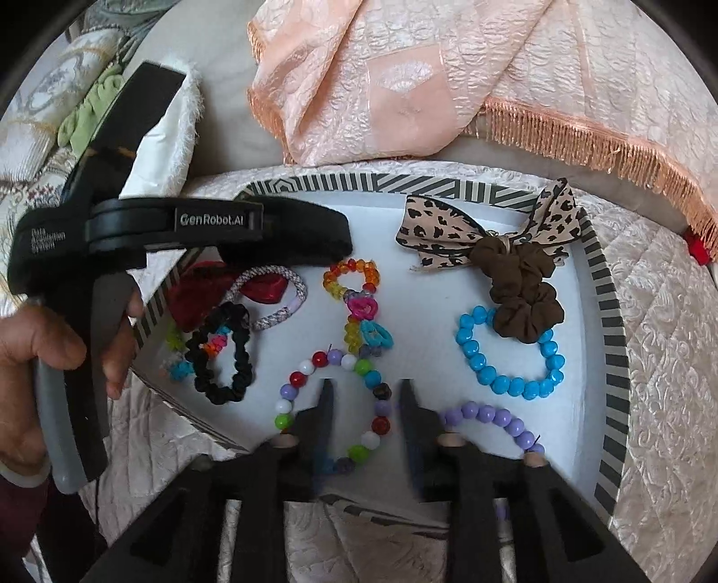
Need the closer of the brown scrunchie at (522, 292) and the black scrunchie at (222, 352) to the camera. Of the brown scrunchie at (522, 292) and the black scrunchie at (222, 352), the one in front from the camera's view is the brown scrunchie.
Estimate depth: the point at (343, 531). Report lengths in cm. From where the picture was taken, the point at (343, 531) is about 11.0 centimeters away.
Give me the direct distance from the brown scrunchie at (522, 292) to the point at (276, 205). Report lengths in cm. The real-world distance between the brown scrunchie at (522, 292) and the point at (276, 205) is approximately 17.9 centimeters.
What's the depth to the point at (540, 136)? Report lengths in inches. The distance from the camera to the point at (540, 136) is 7.8 inches.
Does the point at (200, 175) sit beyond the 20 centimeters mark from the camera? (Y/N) Y.
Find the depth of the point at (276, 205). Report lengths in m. Seen from the camera, the point at (276, 205) lies at a depth of 0.191 meters.
